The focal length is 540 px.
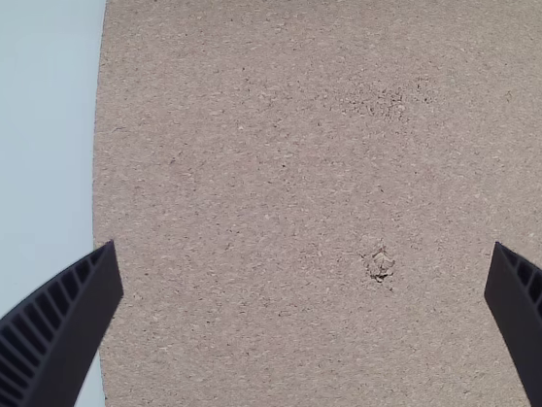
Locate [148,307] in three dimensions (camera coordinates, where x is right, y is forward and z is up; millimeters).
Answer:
(-52, 214, -43)

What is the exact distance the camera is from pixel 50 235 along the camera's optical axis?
0.22 metres

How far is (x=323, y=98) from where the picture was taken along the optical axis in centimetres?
22.7

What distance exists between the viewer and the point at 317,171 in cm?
22.3

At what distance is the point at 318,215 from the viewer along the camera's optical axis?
0.723 feet

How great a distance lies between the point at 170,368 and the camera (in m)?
0.21

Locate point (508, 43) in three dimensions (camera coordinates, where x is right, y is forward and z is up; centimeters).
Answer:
(11.8, 23.5, 8.1)

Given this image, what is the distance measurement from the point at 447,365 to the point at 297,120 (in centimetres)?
12.4

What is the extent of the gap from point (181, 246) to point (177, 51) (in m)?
0.09

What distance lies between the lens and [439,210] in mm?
222

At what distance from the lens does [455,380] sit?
0.697ft

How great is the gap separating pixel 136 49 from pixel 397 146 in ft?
0.41

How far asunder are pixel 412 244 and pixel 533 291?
12.4 centimetres

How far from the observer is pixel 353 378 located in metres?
0.21

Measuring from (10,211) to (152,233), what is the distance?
7.3 centimetres

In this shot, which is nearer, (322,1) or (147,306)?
(147,306)

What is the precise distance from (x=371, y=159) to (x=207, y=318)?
0.10 meters

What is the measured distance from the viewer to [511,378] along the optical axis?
0.699 feet

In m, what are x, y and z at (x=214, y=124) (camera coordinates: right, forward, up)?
(-0.024, 0.225, 0.033)
